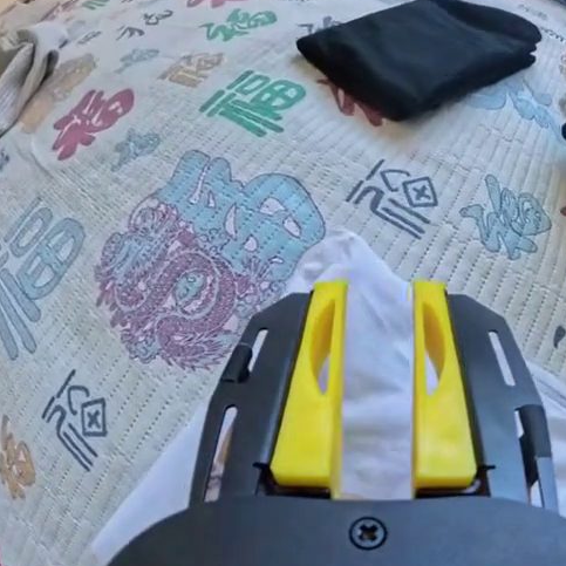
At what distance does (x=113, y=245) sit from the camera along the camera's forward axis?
28.2cm

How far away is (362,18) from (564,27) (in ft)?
1.70

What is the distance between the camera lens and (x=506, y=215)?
0.781 feet

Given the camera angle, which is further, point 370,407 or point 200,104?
point 200,104

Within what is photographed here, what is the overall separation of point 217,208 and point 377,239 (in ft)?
0.45

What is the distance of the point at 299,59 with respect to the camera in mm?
348

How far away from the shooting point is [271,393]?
8.1cm

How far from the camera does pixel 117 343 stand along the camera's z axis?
245mm

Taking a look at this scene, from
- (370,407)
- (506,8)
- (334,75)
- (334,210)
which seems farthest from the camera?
(506,8)

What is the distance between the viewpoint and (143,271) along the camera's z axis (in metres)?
0.26

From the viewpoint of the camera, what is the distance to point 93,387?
0.23m

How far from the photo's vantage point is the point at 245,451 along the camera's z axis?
0.227 feet

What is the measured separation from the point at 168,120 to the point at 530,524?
40.7 centimetres

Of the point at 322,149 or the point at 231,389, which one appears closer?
the point at 231,389

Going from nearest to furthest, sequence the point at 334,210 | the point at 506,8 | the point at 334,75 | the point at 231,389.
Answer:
the point at 231,389
the point at 334,210
the point at 334,75
the point at 506,8

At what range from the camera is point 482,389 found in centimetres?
6.8

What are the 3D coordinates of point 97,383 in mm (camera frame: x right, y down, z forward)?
(-147, 75, 235)

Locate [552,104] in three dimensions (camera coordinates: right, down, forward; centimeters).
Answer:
(33.3, -23.9, 28.7)

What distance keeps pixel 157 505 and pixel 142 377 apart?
91mm

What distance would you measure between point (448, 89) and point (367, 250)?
8.06 inches

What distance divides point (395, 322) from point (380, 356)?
0.089 feet

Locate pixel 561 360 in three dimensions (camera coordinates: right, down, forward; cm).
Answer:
(21.0, 6.4, 18.6)

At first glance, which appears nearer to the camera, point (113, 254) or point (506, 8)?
point (113, 254)
